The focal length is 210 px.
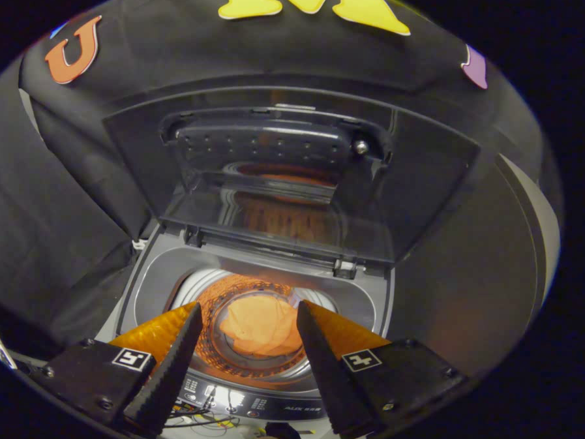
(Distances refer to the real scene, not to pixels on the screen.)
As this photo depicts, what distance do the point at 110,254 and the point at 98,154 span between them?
2.083 feet

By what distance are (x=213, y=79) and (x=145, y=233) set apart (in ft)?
2.965

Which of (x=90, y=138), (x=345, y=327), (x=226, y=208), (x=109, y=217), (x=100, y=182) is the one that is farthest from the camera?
(x=109, y=217)

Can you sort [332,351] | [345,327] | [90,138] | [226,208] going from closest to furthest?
[332,351] < [345,327] < [226,208] < [90,138]

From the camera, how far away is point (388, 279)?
0.241 meters

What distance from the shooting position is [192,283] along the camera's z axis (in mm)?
295

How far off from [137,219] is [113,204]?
14.5cm

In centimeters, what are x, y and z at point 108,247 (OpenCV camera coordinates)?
(-90.8, 16.3, 74.2)

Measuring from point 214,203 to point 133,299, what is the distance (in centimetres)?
19.3

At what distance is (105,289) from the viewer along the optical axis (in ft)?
2.457

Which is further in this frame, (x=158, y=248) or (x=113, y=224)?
(x=113, y=224)

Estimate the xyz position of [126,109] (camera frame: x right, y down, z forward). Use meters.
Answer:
(-0.141, -0.117, 0.117)

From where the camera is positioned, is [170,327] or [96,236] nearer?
[170,327]

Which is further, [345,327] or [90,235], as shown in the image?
[90,235]

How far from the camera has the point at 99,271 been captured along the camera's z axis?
0.721 metres

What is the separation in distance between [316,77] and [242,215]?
0.357 metres

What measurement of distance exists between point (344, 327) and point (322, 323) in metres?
0.015

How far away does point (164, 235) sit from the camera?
264 millimetres

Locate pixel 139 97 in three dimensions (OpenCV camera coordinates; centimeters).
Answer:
(-35.6, -35.9, 32.4)

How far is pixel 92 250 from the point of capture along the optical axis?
65.3 cm

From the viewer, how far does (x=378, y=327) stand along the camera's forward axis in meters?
0.210

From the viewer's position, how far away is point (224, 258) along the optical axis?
10.45 inches

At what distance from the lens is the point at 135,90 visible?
0.301m
